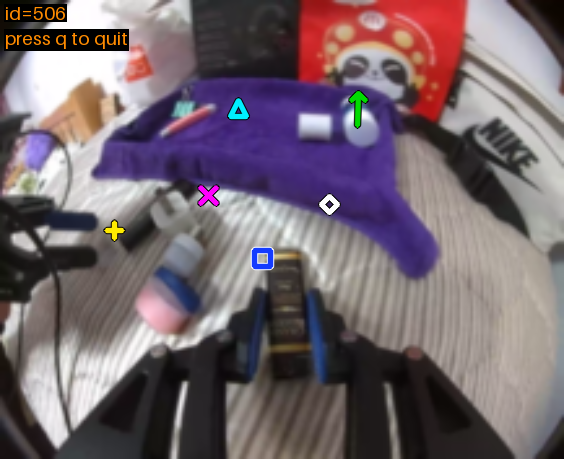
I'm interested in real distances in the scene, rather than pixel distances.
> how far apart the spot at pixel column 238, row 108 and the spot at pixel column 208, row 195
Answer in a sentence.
The spot at pixel column 208, row 195 lies at a distance from the spot at pixel column 238, row 108 of about 17.4 centimeters.
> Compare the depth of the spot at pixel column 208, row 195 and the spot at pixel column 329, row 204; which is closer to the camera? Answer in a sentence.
In the comparison between the spot at pixel column 208, row 195 and the spot at pixel column 329, row 204, the closer to the camera is the spot at pixel column 329, row 204.
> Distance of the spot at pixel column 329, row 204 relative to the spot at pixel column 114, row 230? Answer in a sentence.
The real-world distance between the spot at pixel column 114, row 230 and the spot at pixel column 329, row 204 is approximately 19.2 centimeters.
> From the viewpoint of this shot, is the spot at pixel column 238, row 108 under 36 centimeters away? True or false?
true
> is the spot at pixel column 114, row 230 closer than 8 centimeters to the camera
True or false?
false
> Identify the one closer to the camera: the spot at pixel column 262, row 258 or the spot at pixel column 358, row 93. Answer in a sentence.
From the camera's viewpoint, the closer of the spot at pixel column 262, row 258 and the spot at pixel column 358, row 93 is the spot at pixel column 262, row 258.
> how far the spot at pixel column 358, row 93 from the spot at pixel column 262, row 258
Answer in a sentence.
The distance of the spot at pixel column 358, row 93 from the spot at pixel column 262, row 258 is about 25.3 centimeters.
